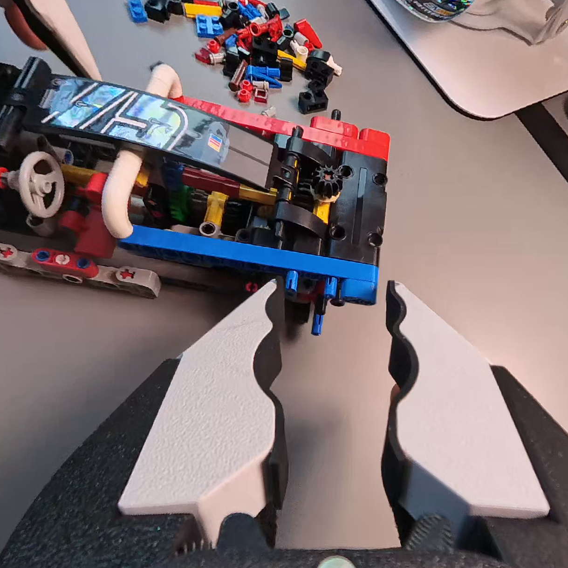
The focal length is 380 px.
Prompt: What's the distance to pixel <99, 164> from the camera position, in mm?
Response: 177 mm.

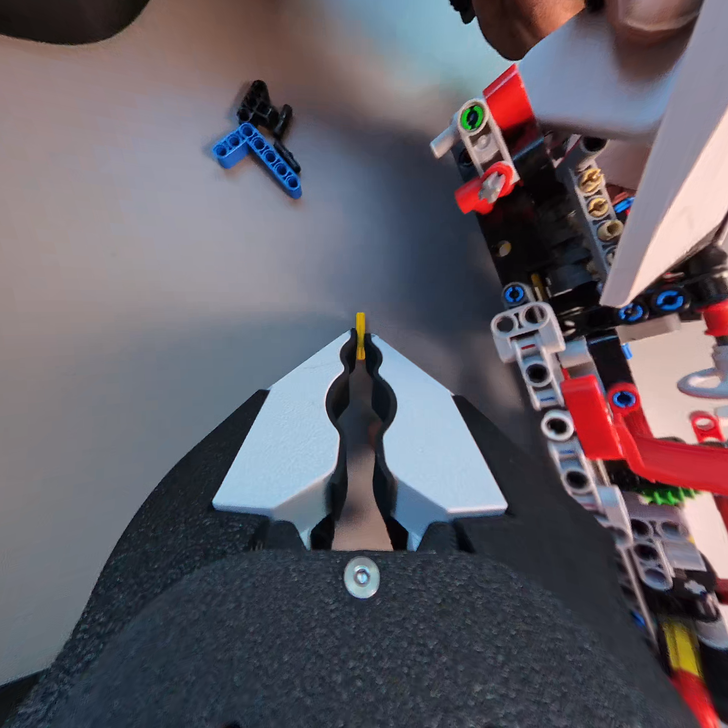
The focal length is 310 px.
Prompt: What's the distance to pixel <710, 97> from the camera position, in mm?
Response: 60 mm.

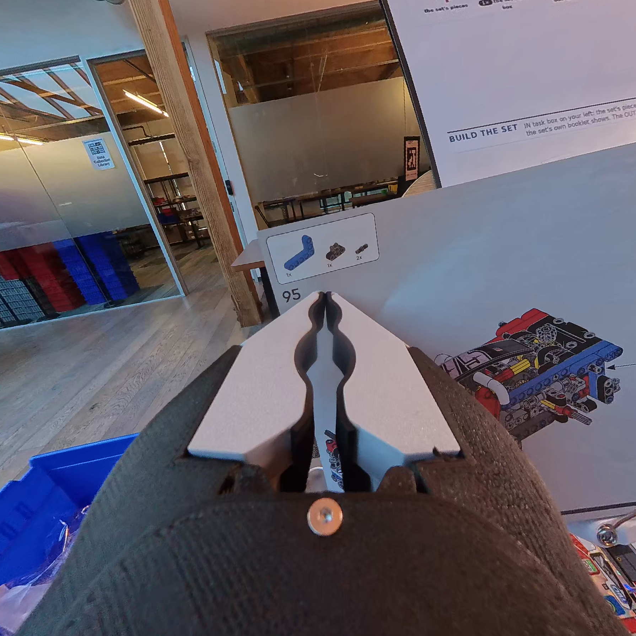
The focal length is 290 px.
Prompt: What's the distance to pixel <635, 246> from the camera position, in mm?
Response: 137 mm.

